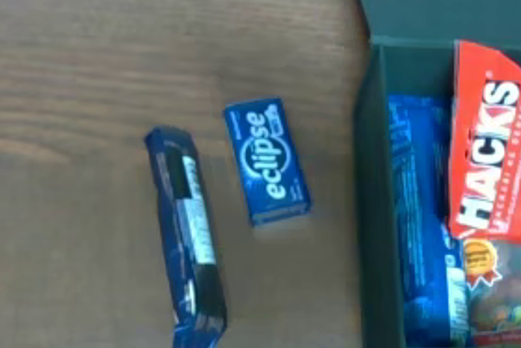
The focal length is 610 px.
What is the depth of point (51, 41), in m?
0.41
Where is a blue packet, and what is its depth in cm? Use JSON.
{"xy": [270, 179], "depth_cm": 37.5}
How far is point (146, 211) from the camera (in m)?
0.38
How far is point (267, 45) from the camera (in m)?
0.43
